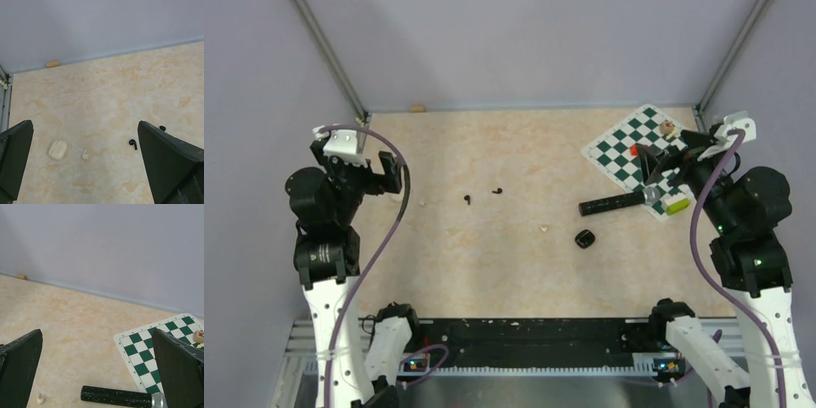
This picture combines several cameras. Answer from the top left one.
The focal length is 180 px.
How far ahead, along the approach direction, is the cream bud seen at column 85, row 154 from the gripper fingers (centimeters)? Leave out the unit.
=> 13.3
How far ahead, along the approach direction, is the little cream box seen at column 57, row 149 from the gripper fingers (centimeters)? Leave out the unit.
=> 14.3
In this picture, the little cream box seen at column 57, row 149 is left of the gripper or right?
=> left
